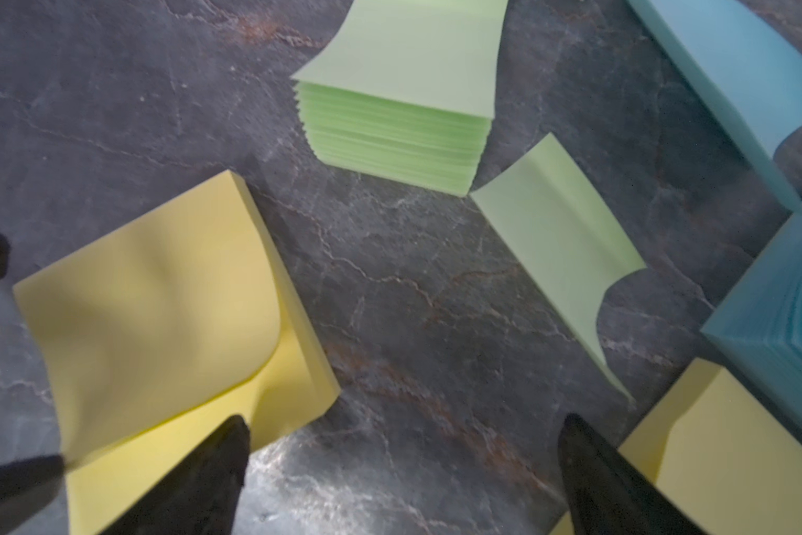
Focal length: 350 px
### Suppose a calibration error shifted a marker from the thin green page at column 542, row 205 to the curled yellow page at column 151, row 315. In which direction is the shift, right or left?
left

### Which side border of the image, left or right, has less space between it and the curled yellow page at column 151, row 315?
left

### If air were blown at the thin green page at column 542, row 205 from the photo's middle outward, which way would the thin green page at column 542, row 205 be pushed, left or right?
right

